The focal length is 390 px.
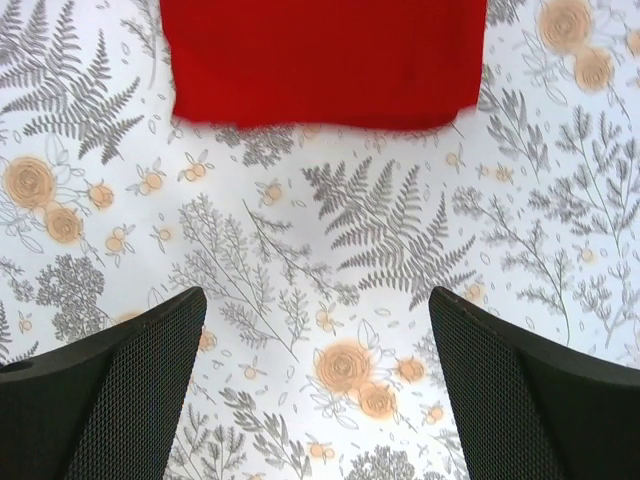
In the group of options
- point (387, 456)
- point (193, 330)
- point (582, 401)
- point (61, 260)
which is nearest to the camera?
point (582, 401)

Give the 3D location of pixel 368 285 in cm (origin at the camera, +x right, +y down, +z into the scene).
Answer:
(3.9, 3.3, 31.5)

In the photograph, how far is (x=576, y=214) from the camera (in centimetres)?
30.7

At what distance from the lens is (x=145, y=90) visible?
29.6cm

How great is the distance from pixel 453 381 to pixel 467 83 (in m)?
0.242

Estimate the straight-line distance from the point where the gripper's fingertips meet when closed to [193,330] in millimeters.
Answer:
46

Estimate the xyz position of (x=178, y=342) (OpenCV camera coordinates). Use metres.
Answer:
(-0.043, 0.030, 0.119)

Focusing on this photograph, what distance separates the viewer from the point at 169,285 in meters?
0.315

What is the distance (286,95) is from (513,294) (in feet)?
0.780

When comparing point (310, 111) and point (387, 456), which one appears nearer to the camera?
point (310, 111)

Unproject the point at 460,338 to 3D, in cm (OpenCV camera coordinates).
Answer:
(4.1, 2.8, 11.6)

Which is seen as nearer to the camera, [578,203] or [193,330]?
[193,330]

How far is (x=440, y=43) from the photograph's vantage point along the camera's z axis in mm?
285

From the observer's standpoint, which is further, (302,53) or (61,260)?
(61,260)

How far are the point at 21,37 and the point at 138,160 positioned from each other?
0.402 ft

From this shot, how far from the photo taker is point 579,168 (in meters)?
0.303

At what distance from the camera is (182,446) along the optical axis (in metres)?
0.334

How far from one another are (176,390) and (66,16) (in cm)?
31.0

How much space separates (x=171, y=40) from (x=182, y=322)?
25.0 centimetres

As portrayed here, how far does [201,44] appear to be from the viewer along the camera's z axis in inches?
11.29

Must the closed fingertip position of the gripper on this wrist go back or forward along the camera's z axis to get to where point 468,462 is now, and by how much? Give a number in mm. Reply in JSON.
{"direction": "back", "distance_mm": 39}

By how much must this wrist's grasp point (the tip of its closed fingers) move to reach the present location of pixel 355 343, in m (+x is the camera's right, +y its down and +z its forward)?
(0.030, 0.062, 0.172)

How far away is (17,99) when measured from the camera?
0.974 ft

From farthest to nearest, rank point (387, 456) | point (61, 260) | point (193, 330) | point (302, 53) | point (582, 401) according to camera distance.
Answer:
point (387, 456), point (61, 260), point (302, 53), point (193, 330), point (582, 401)

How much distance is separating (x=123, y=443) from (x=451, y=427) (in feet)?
1.016

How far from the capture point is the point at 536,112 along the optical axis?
0.976 ft

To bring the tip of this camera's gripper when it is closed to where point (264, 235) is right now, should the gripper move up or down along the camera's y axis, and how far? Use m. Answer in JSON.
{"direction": "up", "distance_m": 0.026}
